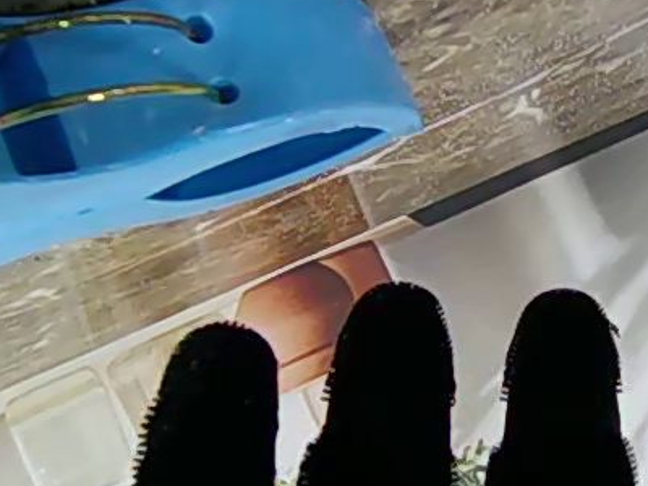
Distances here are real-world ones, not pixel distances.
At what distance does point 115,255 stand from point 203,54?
20.0 cm

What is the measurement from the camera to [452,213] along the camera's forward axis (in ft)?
1.892

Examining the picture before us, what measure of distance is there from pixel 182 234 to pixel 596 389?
250mm

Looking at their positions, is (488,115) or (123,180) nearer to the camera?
(123,180)

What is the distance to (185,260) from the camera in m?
0.405

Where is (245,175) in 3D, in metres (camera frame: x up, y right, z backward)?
(0.014, -0.015, -0.194)

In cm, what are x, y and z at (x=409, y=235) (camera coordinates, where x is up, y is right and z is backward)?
(0.5, 5.8, -60.0)

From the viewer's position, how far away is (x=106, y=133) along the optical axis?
150mm

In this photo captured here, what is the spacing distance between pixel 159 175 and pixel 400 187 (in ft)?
0.907

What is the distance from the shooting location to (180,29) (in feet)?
0.508

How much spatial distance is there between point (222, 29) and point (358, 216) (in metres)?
0.304

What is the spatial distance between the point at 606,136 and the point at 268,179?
0.396 metres

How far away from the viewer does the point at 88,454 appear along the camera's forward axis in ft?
2.098

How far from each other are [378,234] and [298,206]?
0.218 metres

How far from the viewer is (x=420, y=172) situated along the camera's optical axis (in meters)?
0.410

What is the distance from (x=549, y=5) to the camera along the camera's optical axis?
0.236 metres

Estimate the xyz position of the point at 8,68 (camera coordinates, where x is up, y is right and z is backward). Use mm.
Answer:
(26, -44, -146)

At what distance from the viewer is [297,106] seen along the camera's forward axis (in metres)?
0.159

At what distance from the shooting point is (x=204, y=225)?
1.158ft
